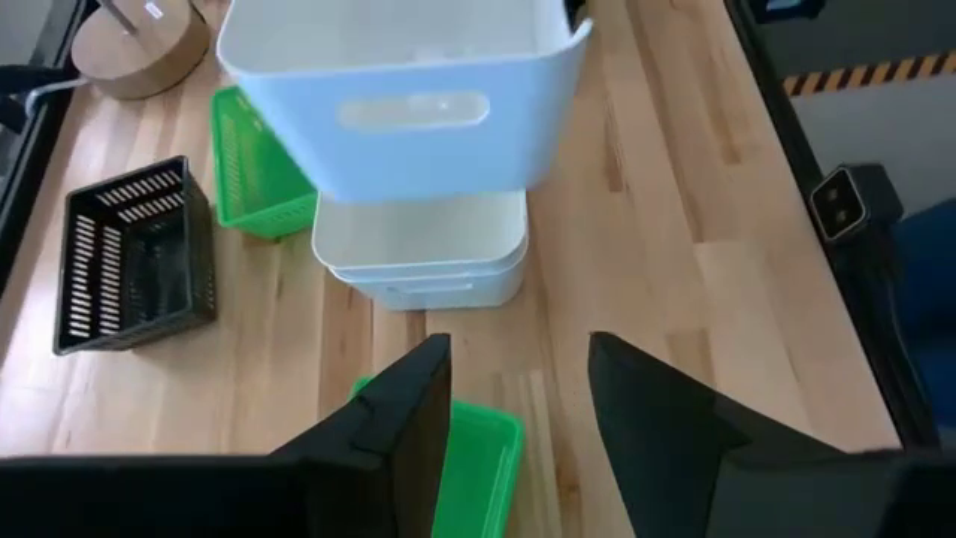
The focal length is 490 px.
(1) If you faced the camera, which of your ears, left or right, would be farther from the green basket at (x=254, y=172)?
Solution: left
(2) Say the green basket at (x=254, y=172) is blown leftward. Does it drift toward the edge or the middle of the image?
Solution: the edge
